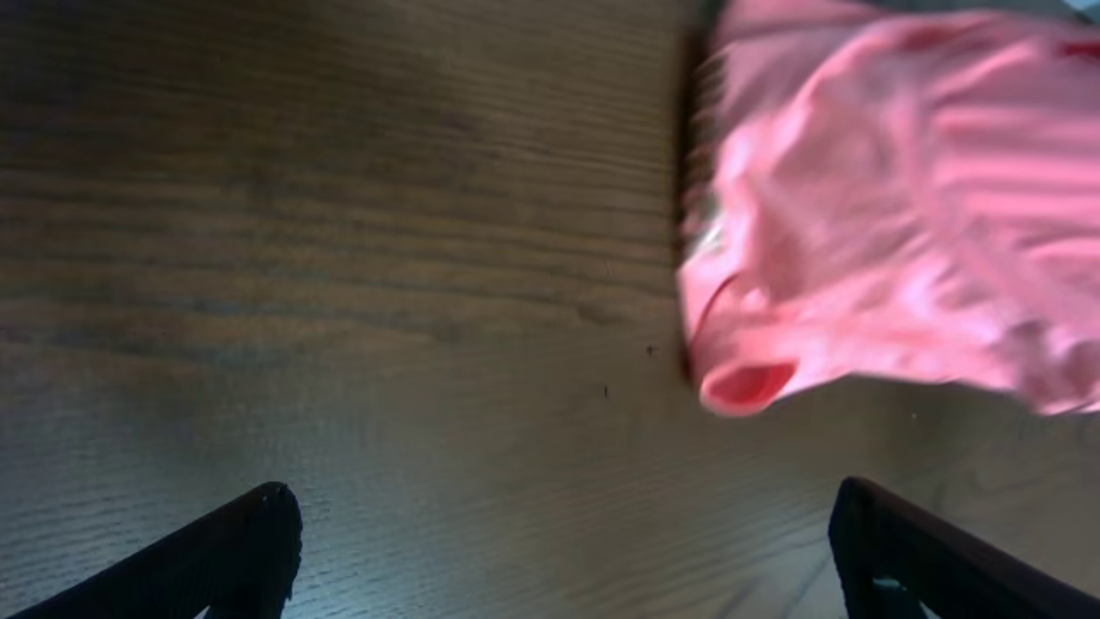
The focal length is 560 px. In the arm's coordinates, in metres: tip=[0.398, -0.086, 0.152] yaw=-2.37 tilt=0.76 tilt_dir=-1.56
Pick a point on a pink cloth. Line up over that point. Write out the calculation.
Pink cloth: at (891, 224)
Spot straight below the gripper: (335, 412)
Error right in the image ≈ 0.281 m
Error up in the image ≈ 0.100 m
Image right, in the arm's axes = (cos(yaw), sin(yaw)) = (cos(-2.37), sin(-2.37)) = (-0.717, -0.697)
Image up, in the arm's axes = (-sin(yaw), cos(yaw)) = (0.697, -0.717)
Move = error right · image right + error up · image up = 0.281 · (-0.717, -0.697) + 0.100 · (0.697, -0.717) = (-0.132, -0.268) m
New position = tip + move = (0.398, -0.086) + (-0.132, -0.268) = (0.266, -0.354) m
Length of the move = √((-0.132)² + (-0.268)²) = 0.299 m
Lined up before the move (within 0.02 m)? 0.299 ≥ 0.02, so no
